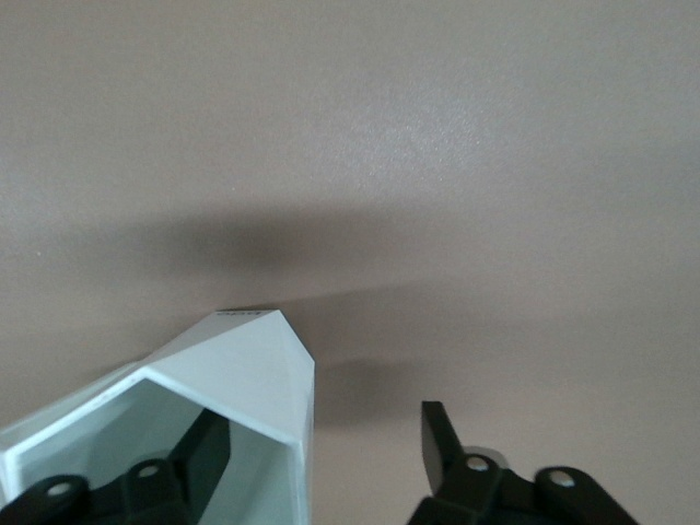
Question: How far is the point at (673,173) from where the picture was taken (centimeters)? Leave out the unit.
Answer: 19.3

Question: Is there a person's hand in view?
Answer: No, there is no person's hand in view.

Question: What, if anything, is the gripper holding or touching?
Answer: One finger reaches inside a pale, hollow, angular object while the other is outside it, though it isn't clear that the gripper has a firm hold on it.

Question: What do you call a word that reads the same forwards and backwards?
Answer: A palindrome

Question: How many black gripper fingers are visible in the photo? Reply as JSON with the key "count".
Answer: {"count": 2}

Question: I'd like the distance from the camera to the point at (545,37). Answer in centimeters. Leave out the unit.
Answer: 18.3

